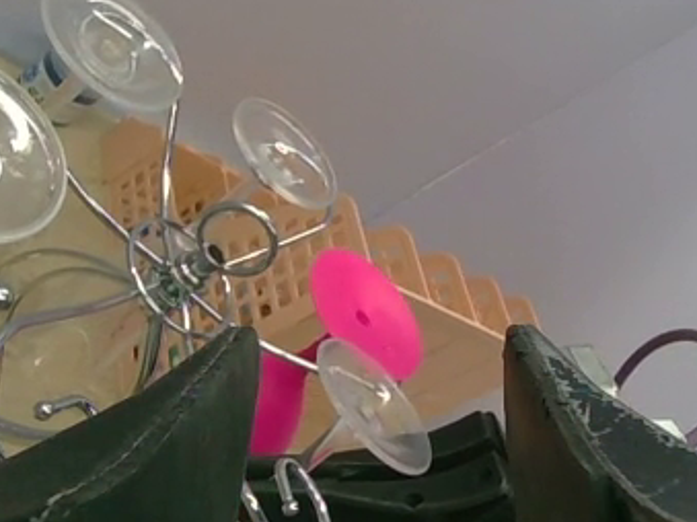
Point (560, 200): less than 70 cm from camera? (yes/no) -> no
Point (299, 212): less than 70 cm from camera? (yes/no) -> yes
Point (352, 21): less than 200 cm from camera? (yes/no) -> yes
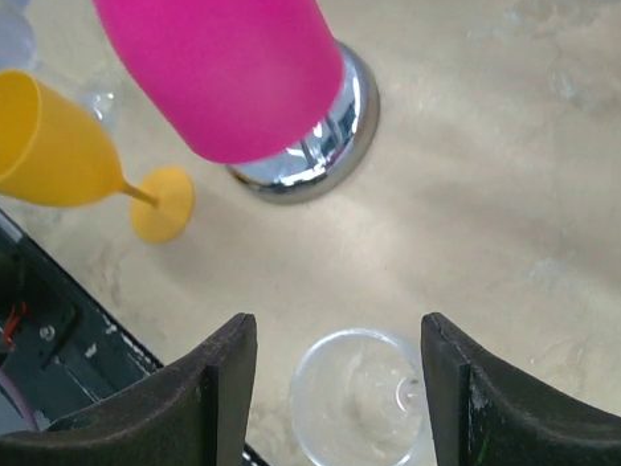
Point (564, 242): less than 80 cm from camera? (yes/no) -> yes
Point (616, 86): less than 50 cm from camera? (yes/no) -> yes
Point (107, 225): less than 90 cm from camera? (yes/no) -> yes
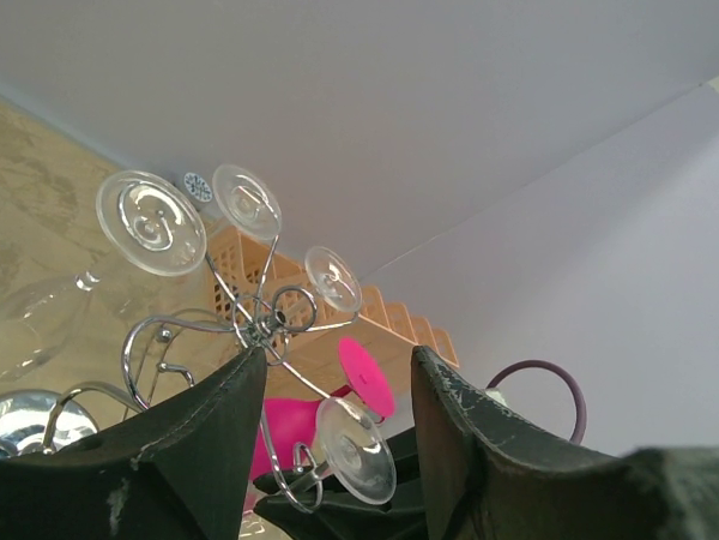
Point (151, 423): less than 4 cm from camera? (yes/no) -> no
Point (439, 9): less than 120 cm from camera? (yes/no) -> yes
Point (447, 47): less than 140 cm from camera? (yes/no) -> yes
